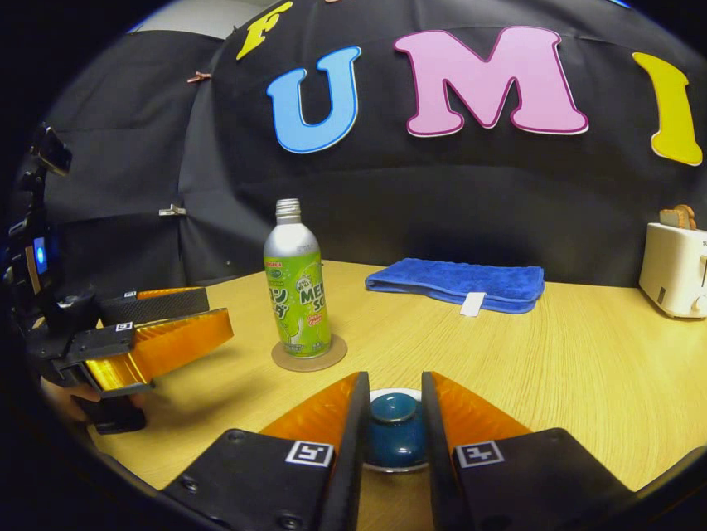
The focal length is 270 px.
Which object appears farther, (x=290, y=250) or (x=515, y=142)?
(x=515, y=142)

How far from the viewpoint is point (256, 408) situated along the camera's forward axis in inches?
8.91

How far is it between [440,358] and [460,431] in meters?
0.244

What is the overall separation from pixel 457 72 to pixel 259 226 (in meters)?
0.947

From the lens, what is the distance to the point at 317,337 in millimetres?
315

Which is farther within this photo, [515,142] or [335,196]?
[335,196]

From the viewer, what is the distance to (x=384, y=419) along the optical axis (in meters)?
0.110

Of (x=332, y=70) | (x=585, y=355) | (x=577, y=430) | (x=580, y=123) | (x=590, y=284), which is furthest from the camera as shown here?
(x=332, y=70)

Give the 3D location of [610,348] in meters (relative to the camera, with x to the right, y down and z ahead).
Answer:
(0.326, 0.129, 0.209)

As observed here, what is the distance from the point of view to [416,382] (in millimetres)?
260

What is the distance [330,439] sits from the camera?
78mm

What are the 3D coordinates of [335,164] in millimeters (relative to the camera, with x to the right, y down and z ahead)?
(-61, -328, 722)

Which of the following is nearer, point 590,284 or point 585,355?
point 585,355

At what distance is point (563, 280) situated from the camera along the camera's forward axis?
1.565 ft

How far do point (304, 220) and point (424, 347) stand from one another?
2.248 feet

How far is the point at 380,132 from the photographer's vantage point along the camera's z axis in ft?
1.966

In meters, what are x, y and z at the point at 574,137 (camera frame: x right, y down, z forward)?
(0.423, -0.294, 0.331)

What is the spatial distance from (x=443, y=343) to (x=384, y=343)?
0.083 m

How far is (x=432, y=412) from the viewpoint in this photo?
0.304 ft

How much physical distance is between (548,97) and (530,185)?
0.231 metres

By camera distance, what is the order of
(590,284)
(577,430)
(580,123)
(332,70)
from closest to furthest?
1. (577,430)
2. (580,123)
3. (590,284)
4. (332,70)

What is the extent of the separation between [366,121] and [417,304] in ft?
1.742

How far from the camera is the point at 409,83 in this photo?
49.3 cm
